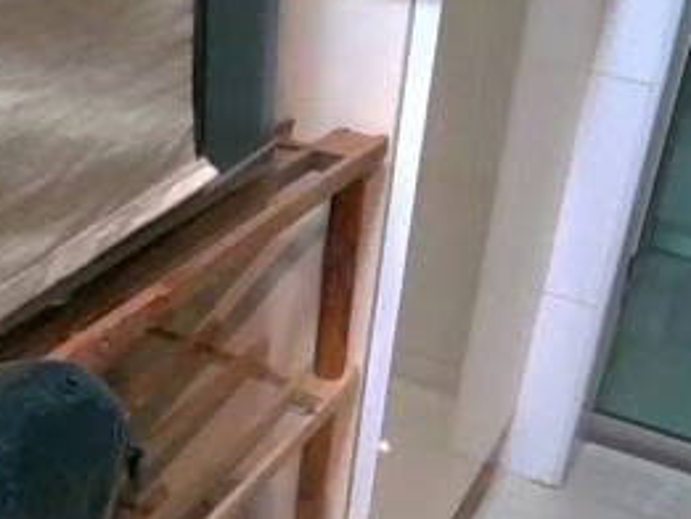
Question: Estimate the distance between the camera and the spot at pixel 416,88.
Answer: around 68.0 centimeters

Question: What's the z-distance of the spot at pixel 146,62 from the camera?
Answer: around 45.2 centimeters

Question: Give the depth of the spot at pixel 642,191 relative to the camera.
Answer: around 113.6 centimeters

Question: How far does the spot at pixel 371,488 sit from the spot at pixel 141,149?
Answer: around 43.8 centimeters

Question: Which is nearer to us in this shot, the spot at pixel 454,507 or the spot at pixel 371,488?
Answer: the spot at pixel 371,488

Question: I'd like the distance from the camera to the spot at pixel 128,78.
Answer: around 44.2 centimeters

